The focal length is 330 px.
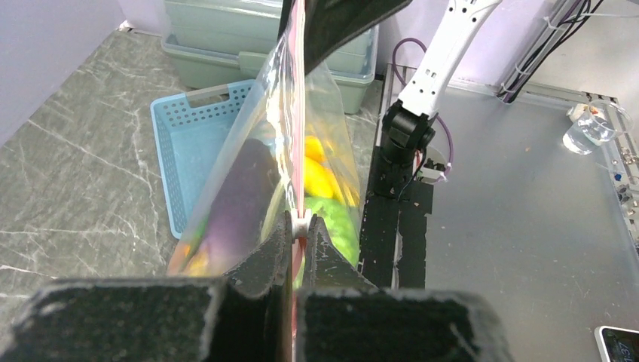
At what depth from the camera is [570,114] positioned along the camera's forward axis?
0.761m

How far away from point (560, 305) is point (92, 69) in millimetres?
1060

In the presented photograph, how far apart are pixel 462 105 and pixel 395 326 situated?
828 millimetres

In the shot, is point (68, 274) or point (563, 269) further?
point (563, 269)

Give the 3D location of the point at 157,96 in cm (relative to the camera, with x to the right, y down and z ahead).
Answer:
(-35.9, -19.3, 71.8)

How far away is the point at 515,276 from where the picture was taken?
21.69 inches

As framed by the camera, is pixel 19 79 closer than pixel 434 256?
No

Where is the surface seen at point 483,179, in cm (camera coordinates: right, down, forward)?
(33.3, -0.8, 65.5)

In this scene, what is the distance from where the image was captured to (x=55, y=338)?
0.100ft

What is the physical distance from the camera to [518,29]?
2.272 ft

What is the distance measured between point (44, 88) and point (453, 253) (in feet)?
2.915

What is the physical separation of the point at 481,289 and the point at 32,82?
37.15 inches

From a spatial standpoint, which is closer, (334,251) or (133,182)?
(334,251)

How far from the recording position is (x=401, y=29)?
29.36 inches

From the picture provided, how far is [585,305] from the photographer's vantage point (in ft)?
1.749

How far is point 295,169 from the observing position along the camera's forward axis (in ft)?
0.490

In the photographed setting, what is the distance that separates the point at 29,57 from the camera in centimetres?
64.2

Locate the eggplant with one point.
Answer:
(242, 197)
